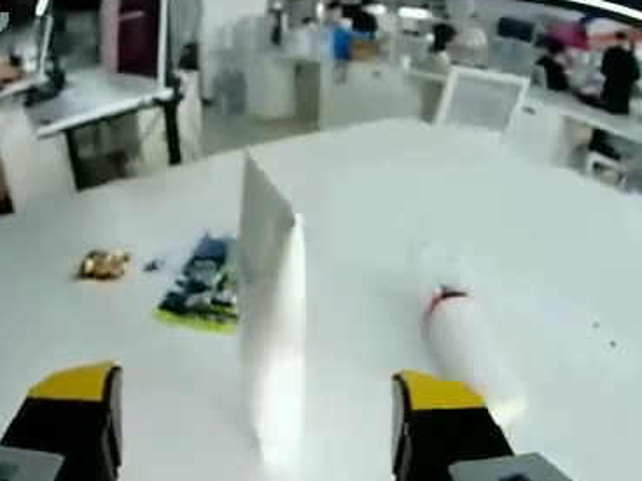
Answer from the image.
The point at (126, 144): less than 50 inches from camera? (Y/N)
N.
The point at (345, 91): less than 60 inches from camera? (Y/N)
N.
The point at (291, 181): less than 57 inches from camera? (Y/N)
Y.
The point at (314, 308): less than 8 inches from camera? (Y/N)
N.
